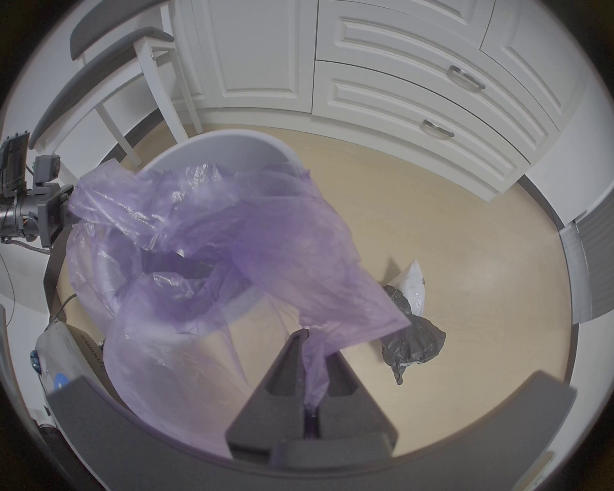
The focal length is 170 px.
depth to point (418, 227): 400 mm.
point (415, 128) z-depth: 384 mm.
distance from camera to point (398, 295): 274 mm.
point (222, 118) z-depth: 557 mm.
true distance point (362, 102) to point (418, 227): 399 mm.
point (380, 104) z distance from camera: 365 mm.
point (348, 176) depth value: 462 mm.
